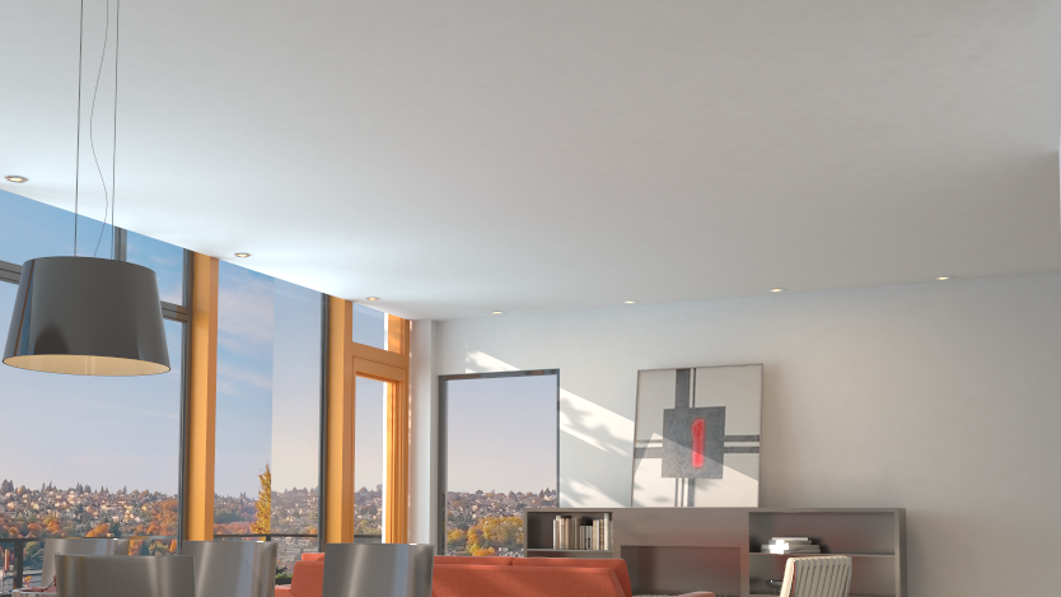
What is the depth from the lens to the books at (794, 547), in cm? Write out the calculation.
Edge pixels: (760, 548), (820, 548)
Actual size parallel to the image plane: about 52.5 cm
Size in pixels = 820 - 760 = 60 px
Focal length: about 1130 px
Depth = focal length * actual size / size in pixels = 1130 * 52.5 / 60 = 988.8 cm
